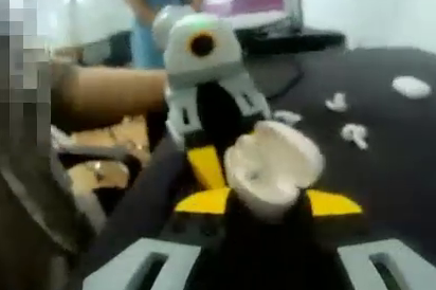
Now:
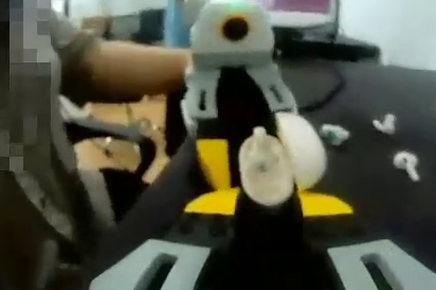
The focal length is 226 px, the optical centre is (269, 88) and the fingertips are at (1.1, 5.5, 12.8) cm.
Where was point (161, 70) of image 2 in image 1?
[139, 92]
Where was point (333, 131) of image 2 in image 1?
[283, 116]
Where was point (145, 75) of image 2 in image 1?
[124, 99]
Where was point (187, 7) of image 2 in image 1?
[156, 32]
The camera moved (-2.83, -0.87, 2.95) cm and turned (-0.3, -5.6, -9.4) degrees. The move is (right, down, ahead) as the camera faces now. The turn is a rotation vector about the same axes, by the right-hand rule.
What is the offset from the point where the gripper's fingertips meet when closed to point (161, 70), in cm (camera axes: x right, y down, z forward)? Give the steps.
Same point in image 1: (139, 92)
Lens distortion: too large to triangulate
Depth ≈ 28.0 cm
Right of the camera ≈ -14.6 cm
Down from the camera ≈ -2.4 cm
From the fingertips = (right, down, depth) - fingertips = (-14.6, -2.4, 28.0) - (1.1, 5.5, 12.8) = (-15.7, -7.9, 15.2) cm
Between the fingers? no
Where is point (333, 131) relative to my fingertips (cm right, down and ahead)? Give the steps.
Same point in image 1: (283, 116)
Lens distortion: too large to triangulate
Depth ≈ 21.4 cm
Right of the camera ≈ 6.3 cm
Down from the camera ≈ 4.2 cm
From the fingertips = (right, down, depth) - fingertips = (6.3, 4.2, 21.4) - (1.1, 5.5, 12.8) = (5.2, -1.3, 8.6) cm
Between the fingers? no
